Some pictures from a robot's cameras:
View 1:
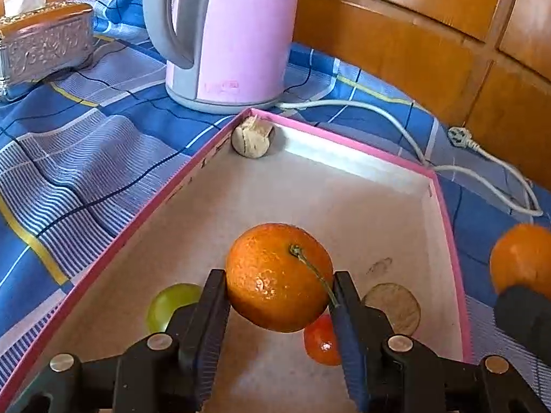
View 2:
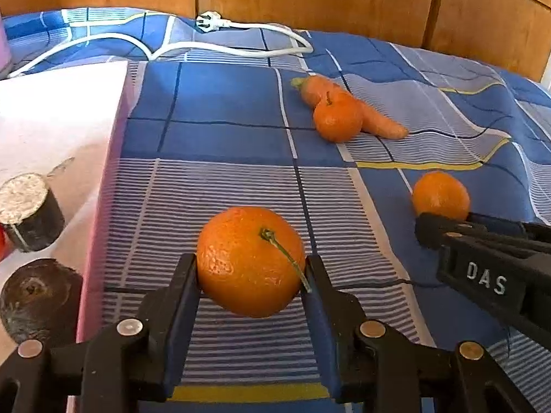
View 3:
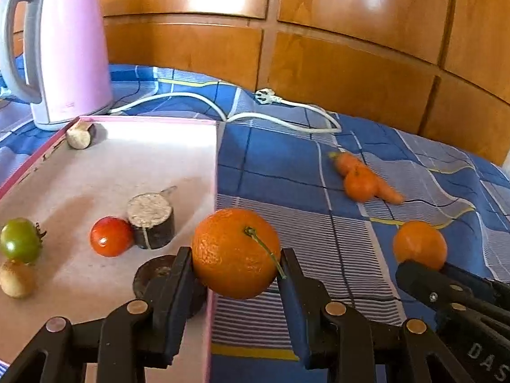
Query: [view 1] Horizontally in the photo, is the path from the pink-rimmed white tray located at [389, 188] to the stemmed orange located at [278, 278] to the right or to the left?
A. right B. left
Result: B.
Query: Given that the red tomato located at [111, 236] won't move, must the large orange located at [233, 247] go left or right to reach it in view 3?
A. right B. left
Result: B.
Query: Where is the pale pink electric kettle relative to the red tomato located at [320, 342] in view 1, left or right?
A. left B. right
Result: A.
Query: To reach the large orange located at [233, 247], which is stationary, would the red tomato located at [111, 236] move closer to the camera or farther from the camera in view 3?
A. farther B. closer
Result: B.
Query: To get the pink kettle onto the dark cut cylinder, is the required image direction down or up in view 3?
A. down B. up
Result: A.
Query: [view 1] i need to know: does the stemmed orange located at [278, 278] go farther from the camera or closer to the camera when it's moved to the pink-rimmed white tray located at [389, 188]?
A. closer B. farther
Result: B.
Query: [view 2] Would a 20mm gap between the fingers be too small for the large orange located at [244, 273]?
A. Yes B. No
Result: A.
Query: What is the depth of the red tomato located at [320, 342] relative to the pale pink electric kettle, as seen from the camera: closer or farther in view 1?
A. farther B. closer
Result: B.
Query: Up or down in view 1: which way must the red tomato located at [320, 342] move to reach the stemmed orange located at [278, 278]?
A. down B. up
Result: B.
